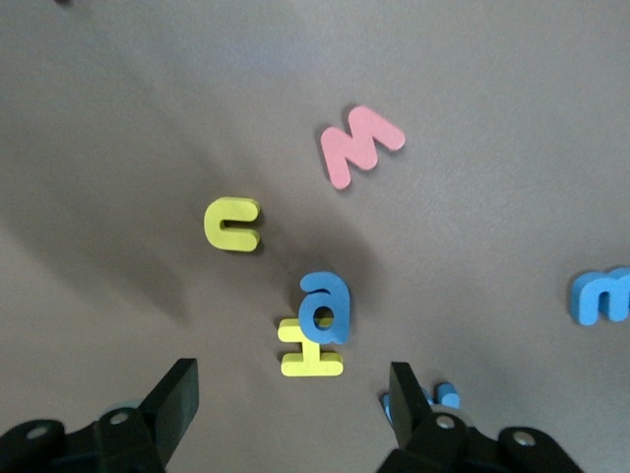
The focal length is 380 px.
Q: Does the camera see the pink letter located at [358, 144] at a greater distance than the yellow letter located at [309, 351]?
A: No
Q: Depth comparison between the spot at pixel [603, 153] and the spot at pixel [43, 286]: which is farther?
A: spot at pixel [43, 286]
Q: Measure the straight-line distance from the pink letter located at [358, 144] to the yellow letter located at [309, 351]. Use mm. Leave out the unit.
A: 102
